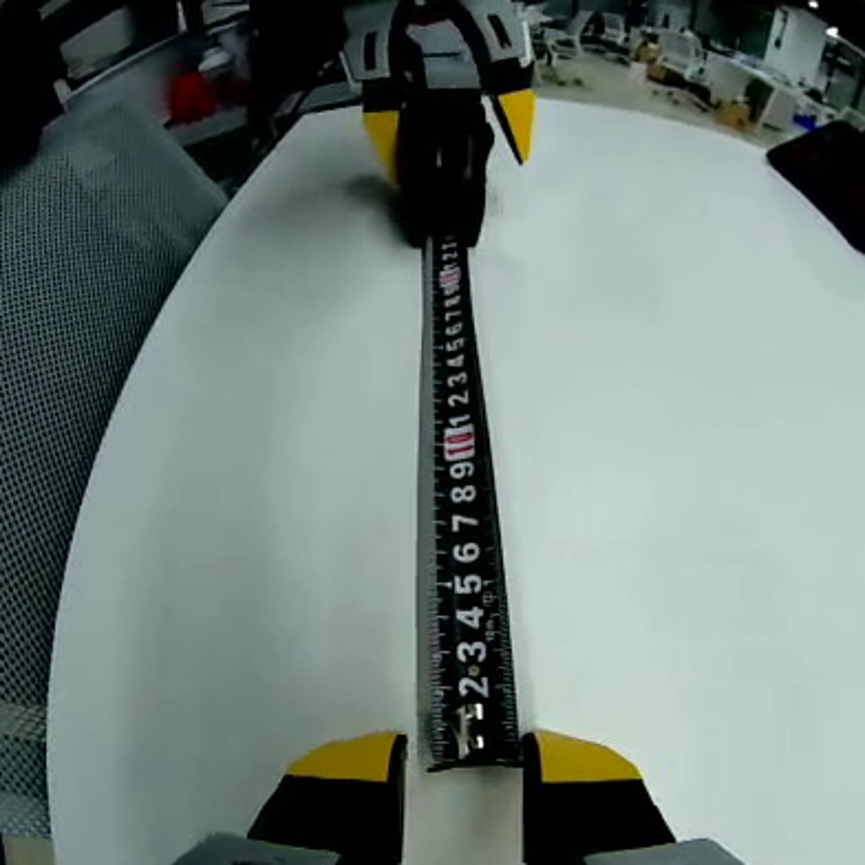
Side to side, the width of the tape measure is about 2.4 centimetres.
